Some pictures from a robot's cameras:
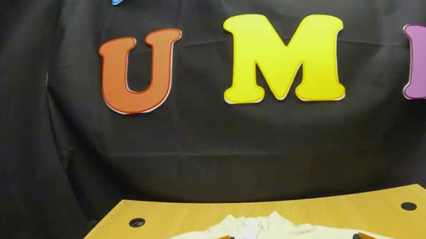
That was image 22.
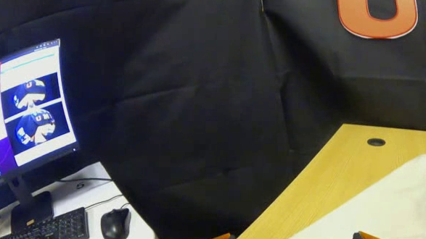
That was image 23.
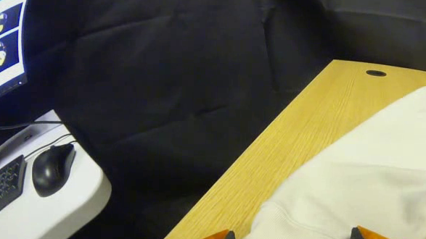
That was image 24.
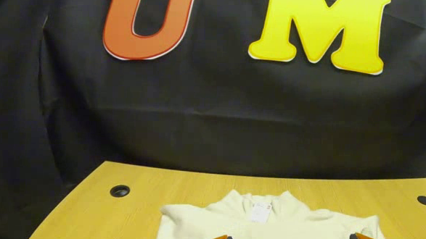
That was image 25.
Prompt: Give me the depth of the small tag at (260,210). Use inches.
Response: 17.6 inches

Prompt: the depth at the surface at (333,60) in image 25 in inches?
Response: 19.4 inches

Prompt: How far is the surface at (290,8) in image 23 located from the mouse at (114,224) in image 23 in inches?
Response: 34.9 inches

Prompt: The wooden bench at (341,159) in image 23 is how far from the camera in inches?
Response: 18.5 inches

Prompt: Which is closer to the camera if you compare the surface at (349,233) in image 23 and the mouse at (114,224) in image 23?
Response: the surface at (349,233) in image 23

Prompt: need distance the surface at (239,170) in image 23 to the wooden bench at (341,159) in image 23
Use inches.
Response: 17.1 inches

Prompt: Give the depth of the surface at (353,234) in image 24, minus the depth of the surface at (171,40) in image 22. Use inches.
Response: -22.8 inches

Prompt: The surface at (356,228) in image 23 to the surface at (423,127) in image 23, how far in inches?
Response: 21.2 inches

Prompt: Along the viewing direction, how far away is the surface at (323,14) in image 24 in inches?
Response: 24.0 inches

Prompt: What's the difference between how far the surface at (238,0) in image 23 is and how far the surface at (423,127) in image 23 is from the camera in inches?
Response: 10.1 inches

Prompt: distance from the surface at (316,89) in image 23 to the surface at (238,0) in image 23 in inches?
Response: 19.0 inches

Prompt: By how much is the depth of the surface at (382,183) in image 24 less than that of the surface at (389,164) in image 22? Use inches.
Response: 16.9 inches

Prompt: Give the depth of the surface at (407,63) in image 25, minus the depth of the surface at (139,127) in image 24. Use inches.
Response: -9.1 inches

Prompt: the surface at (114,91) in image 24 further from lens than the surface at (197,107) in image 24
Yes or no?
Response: no

